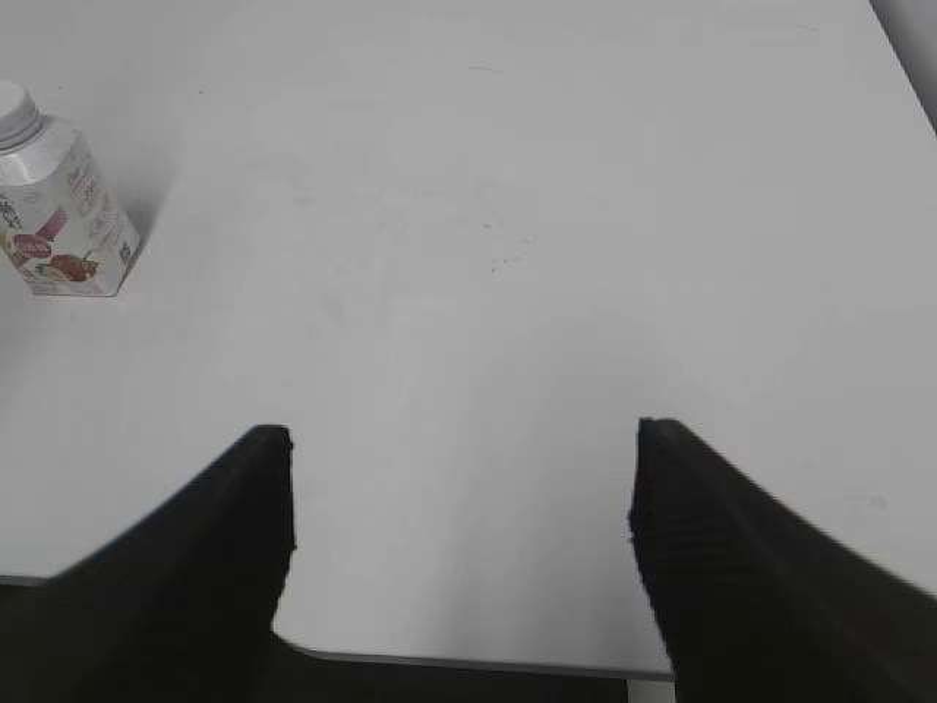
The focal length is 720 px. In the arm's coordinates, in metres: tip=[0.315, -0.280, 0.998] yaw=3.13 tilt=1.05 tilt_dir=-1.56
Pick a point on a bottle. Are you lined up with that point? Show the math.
Bottle: at (60, 218)
Going straight down, the gripper lands at: (474, 701)
Error right in the picture: about -0.221 m
Error up in the picture: about 0.232 m
Picture right, in the arm's axes = (cos(yaw), sin(yaw)) = (cos(3.13), sin(3.13)) = (-1.000, 0.012)
Picture up, in the arm's axes = (-sin(yaw), cos(yaw)) = (-0.012, -1.000)
Move = error right * picture right + error up * picture up = -0.221 * (-1.000, 0.012) + 0.232 * (-0.012, -1.000) = (0.218, -0.235) m
Goal = tip + move = (0.315, -0.280) + (0.218, -0.235) = (0.533, -0.515) m
Distance to move = sqrt(0.218^2 + (-0.235)^2) = 0.321 m
Lined up (within 0.02 m)? 0.321 >= 0.02, so no
